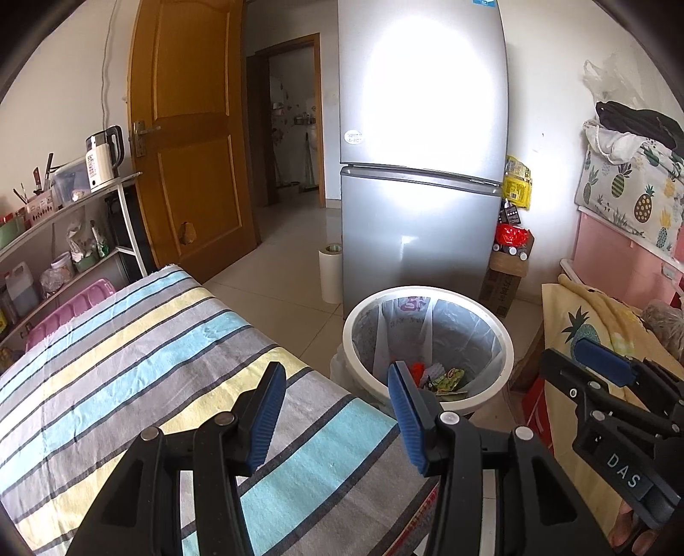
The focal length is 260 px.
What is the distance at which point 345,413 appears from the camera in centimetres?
20.5

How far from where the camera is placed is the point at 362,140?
0.657 meters

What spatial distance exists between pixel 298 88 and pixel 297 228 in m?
2.335

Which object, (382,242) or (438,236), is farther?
(382,242)

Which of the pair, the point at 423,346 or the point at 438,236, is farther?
the point at 438,236

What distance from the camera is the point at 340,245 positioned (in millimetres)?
1184

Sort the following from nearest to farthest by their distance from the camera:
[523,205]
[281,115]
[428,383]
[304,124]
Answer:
[428,383], [523,205], [281,115], [304,124]

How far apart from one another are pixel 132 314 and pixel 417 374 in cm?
48.1

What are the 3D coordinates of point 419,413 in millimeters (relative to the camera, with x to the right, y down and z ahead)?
(27, 38, 79)

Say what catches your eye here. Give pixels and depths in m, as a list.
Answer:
- striped cloth [141,368]: 0.237 m
- fridge [421,171]: 0.644 m

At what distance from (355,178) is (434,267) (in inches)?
14.26

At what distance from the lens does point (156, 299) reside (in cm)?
35.7

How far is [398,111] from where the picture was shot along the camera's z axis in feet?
1.848

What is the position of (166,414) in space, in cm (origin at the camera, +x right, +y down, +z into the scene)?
(-16.4, 10.9, 19.3)

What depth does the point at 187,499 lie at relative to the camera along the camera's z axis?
0.129m

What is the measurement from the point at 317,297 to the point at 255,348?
3.297ft

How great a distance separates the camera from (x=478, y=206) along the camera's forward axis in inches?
23.99

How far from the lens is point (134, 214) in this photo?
3.060 ft
